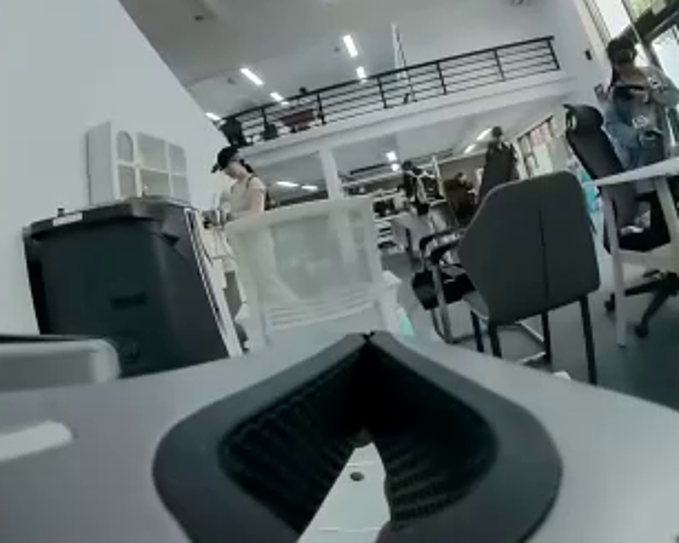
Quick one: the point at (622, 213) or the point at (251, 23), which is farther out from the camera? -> the point at (251, 23)
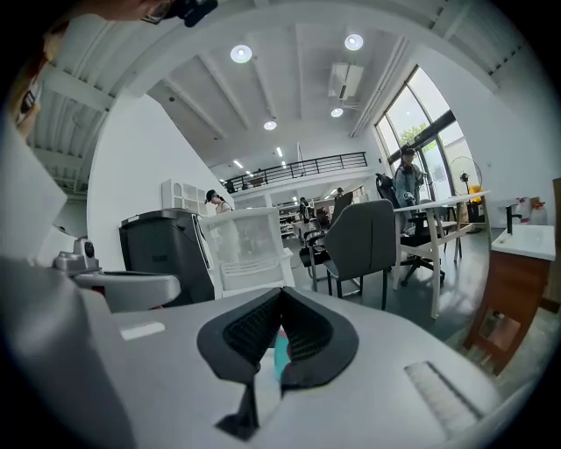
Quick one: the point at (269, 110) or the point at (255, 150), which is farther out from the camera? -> the point at (255, 150)
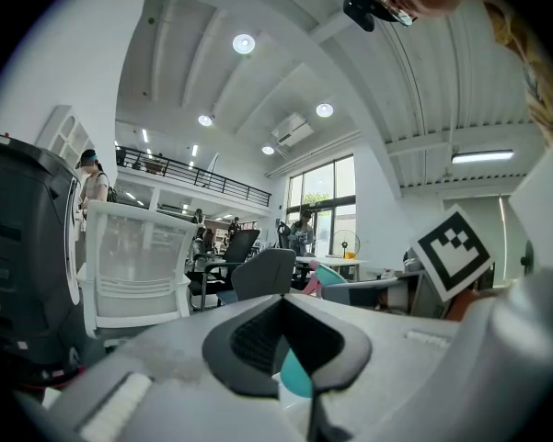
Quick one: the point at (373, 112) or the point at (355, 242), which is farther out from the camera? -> the point at (355, 242)
